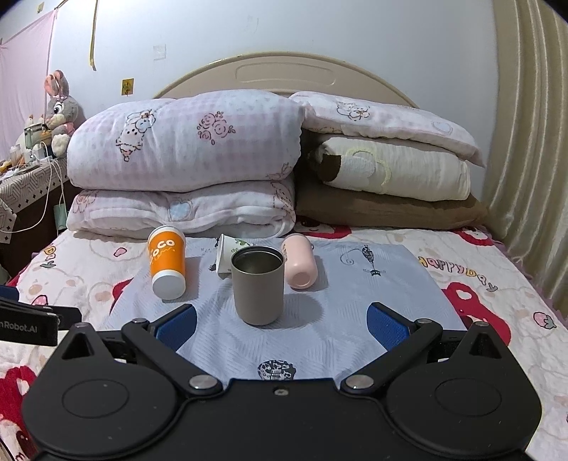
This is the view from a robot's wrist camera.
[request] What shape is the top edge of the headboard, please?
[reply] A curved arch
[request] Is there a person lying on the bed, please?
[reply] No, there is nobody lying on the bed.
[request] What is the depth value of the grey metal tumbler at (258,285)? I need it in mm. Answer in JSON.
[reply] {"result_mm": 338}
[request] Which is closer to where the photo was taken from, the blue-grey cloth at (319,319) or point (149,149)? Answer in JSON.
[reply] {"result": "blue-grey cloth at (319,319)"}
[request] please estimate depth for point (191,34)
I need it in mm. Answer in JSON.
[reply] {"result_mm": 819}
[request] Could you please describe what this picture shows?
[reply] A black gripper with blue pads faces a bed where several cups rest on a blue-grey cloth, with folded bedding piled against the headboard behind them.
